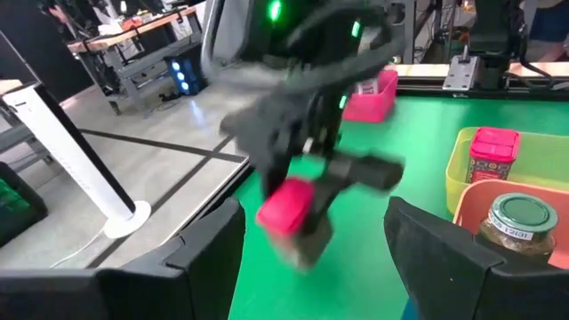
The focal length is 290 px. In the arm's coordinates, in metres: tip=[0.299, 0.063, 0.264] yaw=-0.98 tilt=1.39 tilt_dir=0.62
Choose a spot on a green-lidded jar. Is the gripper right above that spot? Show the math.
Green-lidded jar: at (518, 225)
Where the gripper would land: below the image
Offset right in the image ~ 0.165 m
Offset up in the image ~ 0.094 m
Image right, in the arm's axes = (cos(yaw), sin(yaw)) = (cos(-0.98), sin(-0.98)) = (0.557, -0.830)
Image up, in the arm's axes = (-sin(yaw), cos(yaw)) = (0.830, 0.557)
Move = offset right * image right + offset up * image up = 0.165 * (0.557, -0.830) + 0.094 * (0.830, 0.557) = (0.170, -0.085) m
Goal = tip + move = (0.299, 0.063) + (0.170, -0.085) = (0.469, -0.022) m
Length of the move = sqrt(0.170**2 + (-0.085)**2) = 0.190 m
Lined up (within 0.02 m)? 0.190 >= 0.02, so no
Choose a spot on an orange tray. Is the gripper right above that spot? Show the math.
Orange tray: at (483, 191)
Where the gripper would land: below the image
Offset right in the image ~ 0.190 m
Offset up in the image ~ 0.179 m
Image right, in the arm's axes = (cos(yaw), sin(yaw)) = (cos(-0.98), sin(-0.98)) = (0.557, -0.830)
Image up, in the arm's axes = (-sin(yaw), cos(yaw)) = (0.830, 0.557)
Move = offset right * image right + offset up * image up = 0.190 * (0.557, -0.830) + 0.179 * (0.830, 0.557) = (0.254, -0.058) m
Goal = tip + move = (0.299, 0.063) + (0.254, -0.058) = (0.553, 0.005) m
Length of the move = sqrt(0.254**2 + (-0.058)**2) = 0.261 m
Lined up (within 0.02 m)? 0.261 >= 0.02, so no
